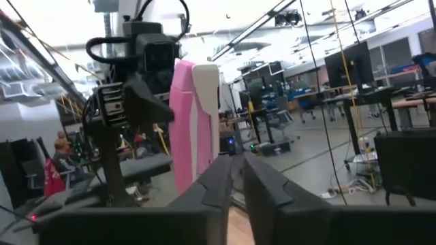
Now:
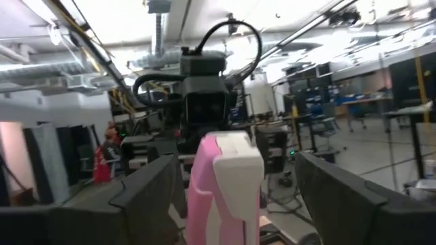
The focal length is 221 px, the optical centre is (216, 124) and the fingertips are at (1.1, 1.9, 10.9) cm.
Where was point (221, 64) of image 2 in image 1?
[156, 27]
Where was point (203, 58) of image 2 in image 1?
[143, 22]
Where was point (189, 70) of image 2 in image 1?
[131, 32]
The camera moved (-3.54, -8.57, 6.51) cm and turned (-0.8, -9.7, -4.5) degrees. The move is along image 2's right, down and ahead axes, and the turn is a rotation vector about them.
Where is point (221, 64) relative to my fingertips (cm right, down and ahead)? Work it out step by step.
Match in image 1: (156, 27)
Lens distortion: small
Without the rotation = (156, 27) rotated by (0.8, 9.7, 4.5) degrees = (202, 23)
Shift in y = 23 - 64 = -41 px
Pixels from centre = 23 - 124 = -101 px
Depth = (focal length * move down - pixels from centre * move ahead) / shift = (221 * (-8.57) - (-101) * 6.51) / (-41) = (-1893.97 - (-657.51)) / (-41) = -1236.46 / (-41) = 30.2 cm
Right of the camera = (x - centre x) * depth / focal length = (221 - 216) * 30.2 / 221 = 0.7 cm
Down from the camera = (y - centre y) * depth / focal length = (64 - 124) * 30.2 / 221 = -8.2 cm
From the fingertips = (right, down, depth) - fingertips = (0.7, -8.2, 30.2) - (1.1, 1.9, 10.9) = (-0.4, -10.1, 19.3) cm
Would the fingertips close on that exact spot? no
